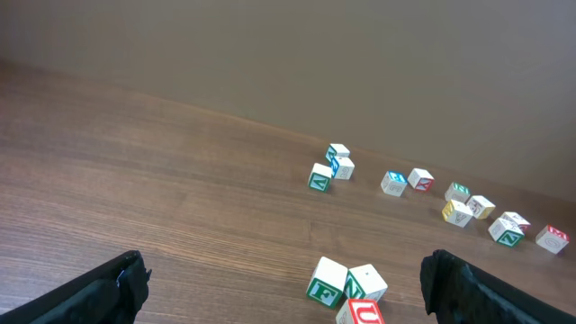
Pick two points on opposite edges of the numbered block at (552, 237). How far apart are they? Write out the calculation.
True size ≈ 3.6 cm
Edge pixels: (547, 249), (557, 229)
Size in the image = sqrt((557 - 547)^2 + (249 - 229)^2) = 22 px
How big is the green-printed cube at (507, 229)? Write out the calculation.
True size ≈ 4.1 cm
Edge pixels: (498, 242), (514, 222)
Size in the image = sqrt((514 - 498)^2 + (242 - 222)^2) = 26 px
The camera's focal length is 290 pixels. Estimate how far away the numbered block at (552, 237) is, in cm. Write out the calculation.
Distance = focal length * true size / size in the image = 290 * 3.6 / 22 = 47.5 cm
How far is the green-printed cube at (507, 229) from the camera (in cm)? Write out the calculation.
Distance = focal length * true size / size in the image = 290 * 4.1 / 26 = 45.7 cm
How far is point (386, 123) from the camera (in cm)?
61.1
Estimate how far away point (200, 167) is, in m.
0.419
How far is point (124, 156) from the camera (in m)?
0.394
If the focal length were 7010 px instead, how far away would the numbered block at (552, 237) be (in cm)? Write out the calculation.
Distance = focal length * true size / size in the image = 7010 * 3.6 / 22 = 1147.1 cm
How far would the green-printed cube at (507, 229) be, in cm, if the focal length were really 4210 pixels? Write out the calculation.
Distance = focal length * true size / size in the image = 4210 * 4.1 / 26 = 663.9 cm
